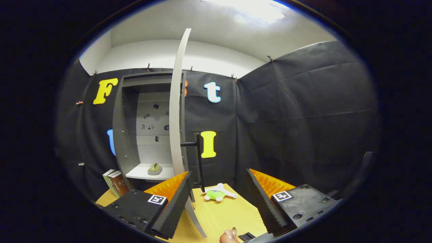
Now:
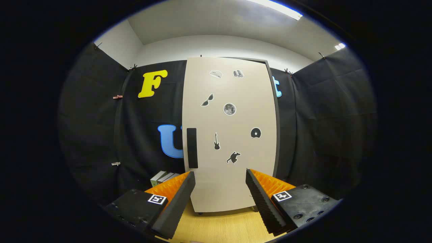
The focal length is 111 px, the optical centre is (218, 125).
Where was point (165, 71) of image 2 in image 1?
[116, 79]
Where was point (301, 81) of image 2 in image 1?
[244, 86]
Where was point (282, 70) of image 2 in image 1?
[228, 75]
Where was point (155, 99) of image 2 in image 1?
[105, 106]
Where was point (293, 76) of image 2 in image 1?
[238, 81]
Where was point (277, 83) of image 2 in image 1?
[218, 89]
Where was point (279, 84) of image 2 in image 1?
[219, 90]
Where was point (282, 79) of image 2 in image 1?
[226, 84]
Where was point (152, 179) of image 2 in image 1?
[103, 175]
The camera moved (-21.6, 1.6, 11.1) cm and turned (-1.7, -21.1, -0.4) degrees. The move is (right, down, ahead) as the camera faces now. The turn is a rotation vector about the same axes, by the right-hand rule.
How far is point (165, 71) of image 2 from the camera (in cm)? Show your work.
Match in image 1: (116, 79)
Lens distortion: too large to triangulate
Depth ~ 77.9 cm
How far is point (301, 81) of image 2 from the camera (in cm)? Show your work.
Match in image 1: (244, 86)
Lens distortion: too large to triangulate
Depth ~ 90.5 cm
